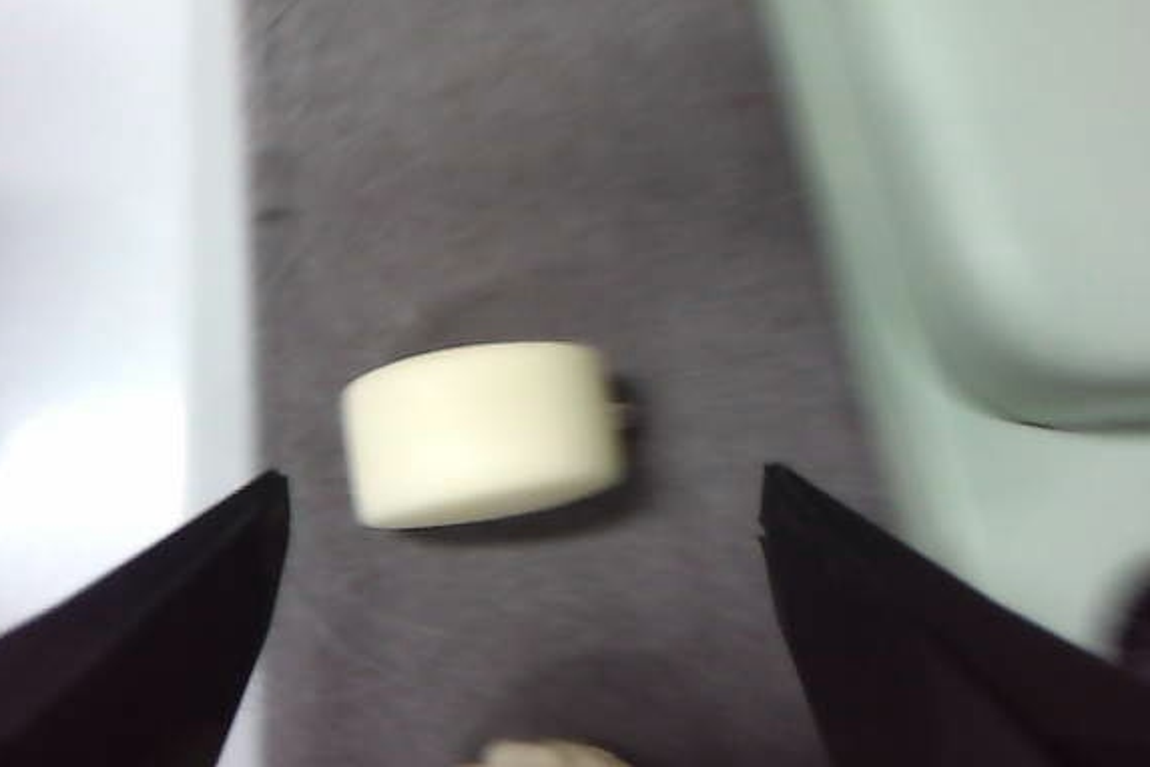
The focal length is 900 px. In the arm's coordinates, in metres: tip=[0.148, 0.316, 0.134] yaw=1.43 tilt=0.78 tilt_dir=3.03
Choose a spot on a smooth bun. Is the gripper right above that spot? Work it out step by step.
Smooth bun: at (484, 432)
Where the gripper would land: (534, 575)
Error right in the picture ≈ -0.011 m
Error up in the picture ≈ 0.025 m
Picture right, in the arm's axes = (cos(yaw), sin(yaw)) = (cos(1.43), sin(1.43)) = (0.140, 0.990)
Picture up, in the arm's axes = (-sin(yaw), cos(yaw)) = (-0.990, 0.140)
Move = error right × picture right + error up × picture up = -0.011 × (0.140, 0.990) + 0.025 × (-0.990, 0.140) = (-0.026, -0.007) m
Target = tip + move = (0.148, 0.316) + (-0.026, -0.007) = (0.122, 0.309) m
Length of the move = √((-0.026)² + (-0.007)²) = 0.027 m
Lined up (within 0.02 m)? 0.027 ≥ 0.02, so no
